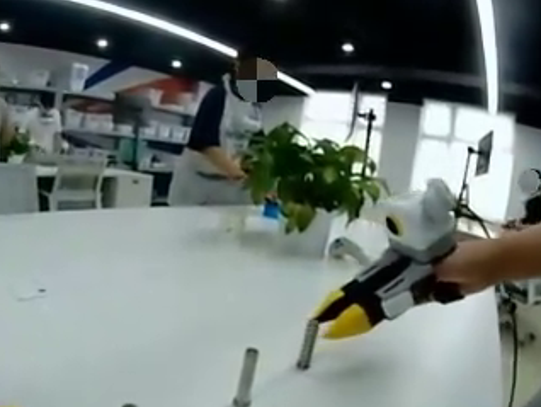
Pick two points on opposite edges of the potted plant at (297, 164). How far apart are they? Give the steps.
Actual size ≈ 32.1 cm
Opposite edges: (266, 133), (352, 218)
Size in pixels = √((352 - 266)² + (218 - 133)²) = 121 px
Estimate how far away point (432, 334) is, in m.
0.503
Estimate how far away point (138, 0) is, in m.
3.510
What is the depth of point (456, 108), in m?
4.284
